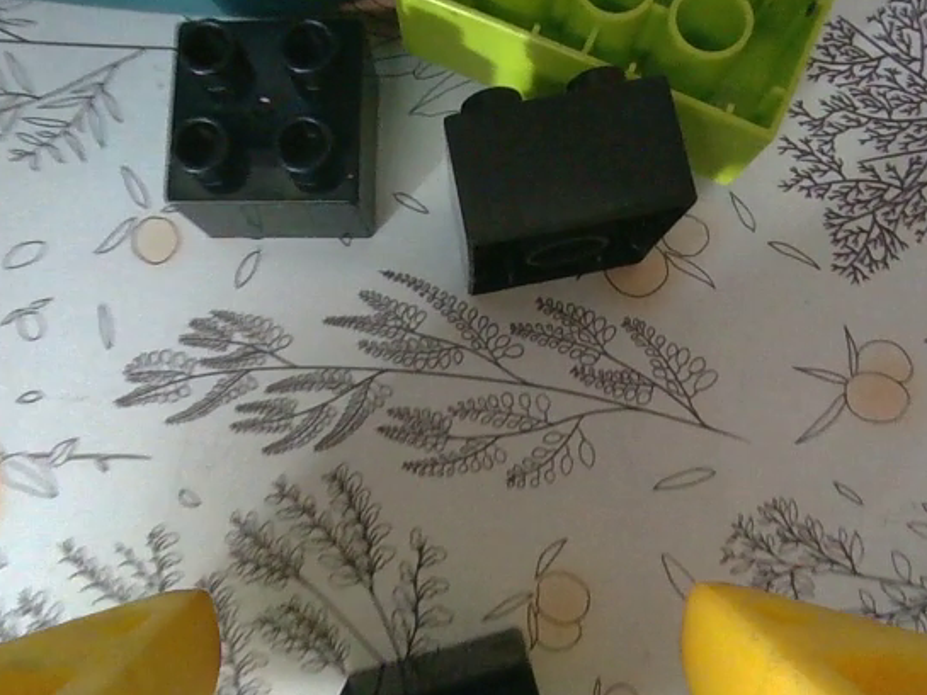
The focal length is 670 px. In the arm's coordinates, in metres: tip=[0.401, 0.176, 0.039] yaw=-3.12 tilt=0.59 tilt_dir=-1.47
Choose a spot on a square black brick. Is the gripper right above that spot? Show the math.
Square black brick: at (269, 123)
Going straight down, the gripper lands at: (455, 591)
Error right in the image ≈ -0.027 m
Error up in the image ≈ 0.076 m
Image right, in the arm's axes = (cos(yaw), sin(yaw)) = (cos(-3.12), sin(-3.12)) = (-1.000, -0.022)
Image up, in the arm's axes = (-sin(yaw), cos(yaw)) = (0.022, -1.000)
Move = error right × image right + error up × image up = -0.027 × (-1.000, -0.022) + 0.076 × (0.022, -1.000) = (0.029, -0.075) m
New position = tip + move = (0.401, 0.176) + (0.029, -0.075) = (0.430, 0.101) m
Distance to move = √(0.029² + (-0.075)²) = 0.080 m
Lined up (within 0.02 m)? 0.080 ≥ 0.02, so no
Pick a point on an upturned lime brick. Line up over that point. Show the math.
Upturned lime brick: at (642, 38)
Going straight down, the gripper lands at: (455, 591)
Error right in the image ≈ 0.033 m
Error up in the image ≈ 0.089 m
Image right, in the arm's axes = (cos(yaw), sin(yaw)) = (cos(-3.12), sin(-3.12)) = (-1.000, -0.022)
Image up, in the arm's axes = (-sin(yaw), cos(yaw)) = (0.022, -1.000)
Move = error right × image right + error up × image up = 0.033 × (-1.000, -0.022) + 0.089 × (0.022, -1.000) = (-0.031, -0.090) m
New position = tip + move = (0.401, 0.176) + (-0.031, -0.090) = (0.370, 0.086) m
Distance to move = √((-0.031)² + (-0.090)²) = 0.095 m
Lined up to begin with (within 0.02 m)? 0.095 ≥ 0.02, so no
